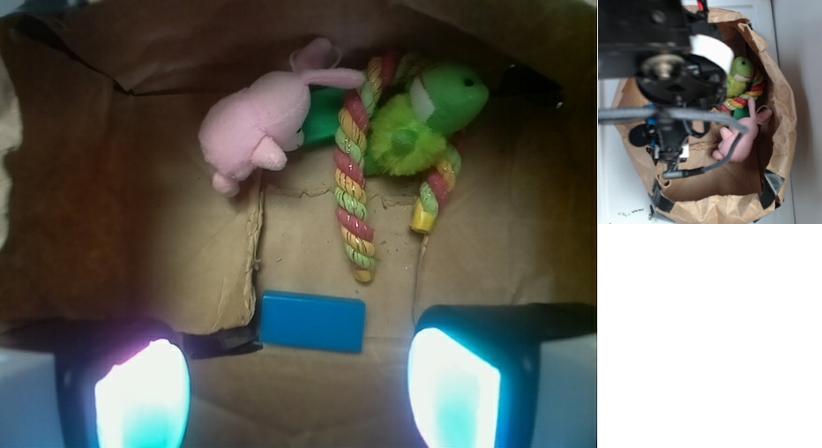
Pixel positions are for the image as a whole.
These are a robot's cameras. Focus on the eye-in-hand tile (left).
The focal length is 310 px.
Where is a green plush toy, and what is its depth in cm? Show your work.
Pixel: (426, 126)
Edge pixels: (393, 97), (446, 149)
Size in the image = sqrt((446 - 393)^2 + (149 - 97)^2) = 74 px
Actual size: about 4.0 cm
Depth = focal length * actual size / size in the image = 310 * 4.0 / 74 = 16.8 cm
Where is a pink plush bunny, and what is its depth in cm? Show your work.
Pixel: (255, 126)
Edge pixels: (207, 162), (352, 69)
Size in the image = sqrt((352 - 207)^2 + (162 - 69)^2) = 172 px
Actual size: about 8.8 cm
Depth = focal length * actual size / size in the image = 310 * 8.8 / 172 = 15.9 cm
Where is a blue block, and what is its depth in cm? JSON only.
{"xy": [312, 320], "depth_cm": 18.9}
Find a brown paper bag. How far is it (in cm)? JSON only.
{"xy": [141, 233], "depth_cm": 20.8}
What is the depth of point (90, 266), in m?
0.189
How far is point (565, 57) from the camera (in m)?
0.120
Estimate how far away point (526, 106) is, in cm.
17.7
